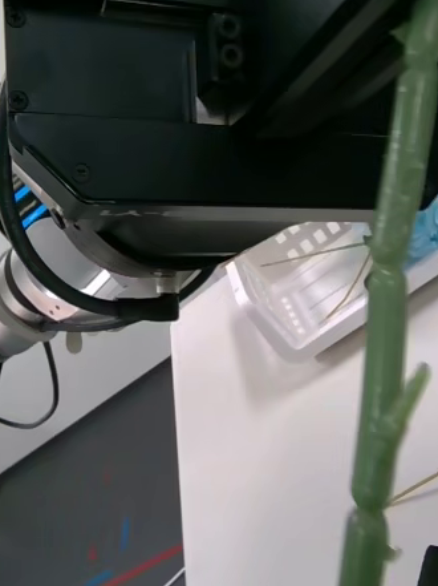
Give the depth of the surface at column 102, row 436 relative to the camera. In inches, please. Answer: Roughly 100.7 inches.
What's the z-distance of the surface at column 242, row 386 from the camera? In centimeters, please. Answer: Roughly 71.1 centimeters from the viewpoint.
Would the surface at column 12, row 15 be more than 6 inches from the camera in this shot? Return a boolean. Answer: false
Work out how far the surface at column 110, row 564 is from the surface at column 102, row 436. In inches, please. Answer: They're about 32.7 inches apart.
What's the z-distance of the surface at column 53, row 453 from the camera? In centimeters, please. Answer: Approximately 273.7 centimeters.
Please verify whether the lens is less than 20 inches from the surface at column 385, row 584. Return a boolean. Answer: true
